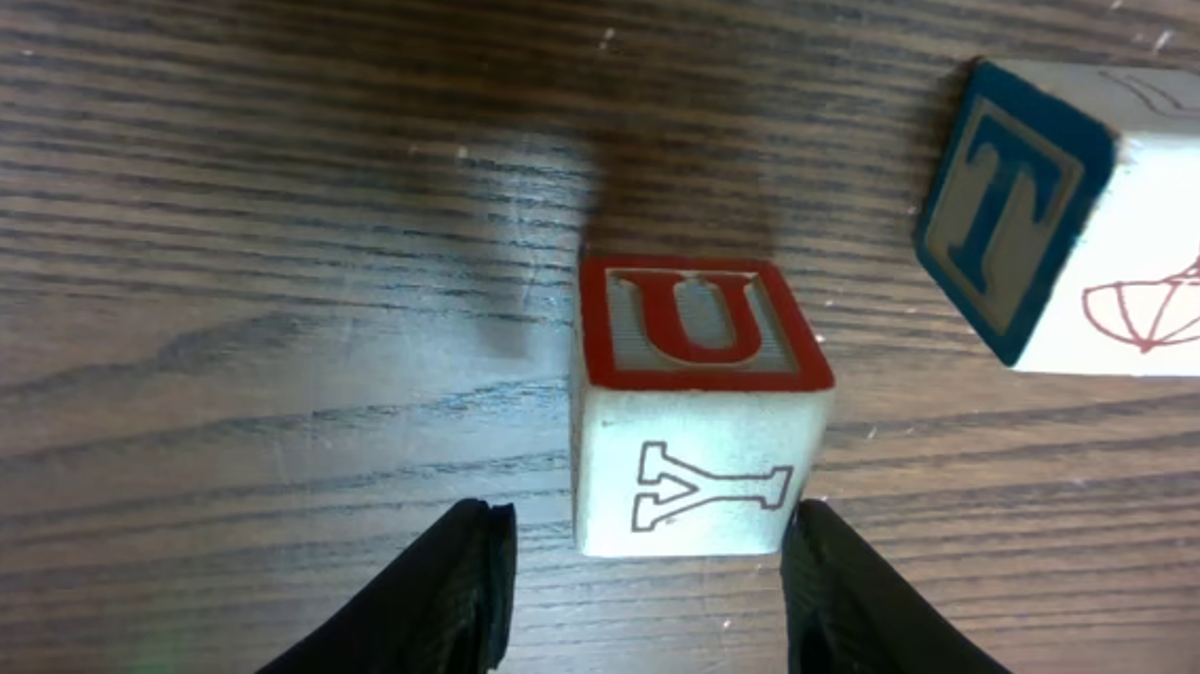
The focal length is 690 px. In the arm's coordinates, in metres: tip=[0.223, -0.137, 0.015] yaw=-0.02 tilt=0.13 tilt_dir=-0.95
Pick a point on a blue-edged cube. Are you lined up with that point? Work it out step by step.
Blue-edged cube: pixel (1110, 227)
Going straight down, the gripper lands at: (619, 538)
Error right in the picture ≈ 0.050 m
Error up in the picture ≈ 0.048 m
Picture right, in the arm's axes = (cos(yaw), sin(yaw)) = (cos(-0.02), sin(-0.02)) = (1.000, -0.020)
Picture up, in the arm's axes = (-sin(yaw), cos(yaw)) = (0.020, 1.000)
Move = error right × picture right + error up × picture up = 0.050 × (1.000, -0.020) + 0.048 × (0.020, 1.000) = (0.051, 0.047) m
Target = tip + move = (0.223, -0.137) + (0.051, 0.047) = (0.274, -0.090) m
Length of the move = √(0.051² + 0.047²) = 0.069 m
Lined up (within 0.02 m)? 0.069 ≥ 0.02, so no
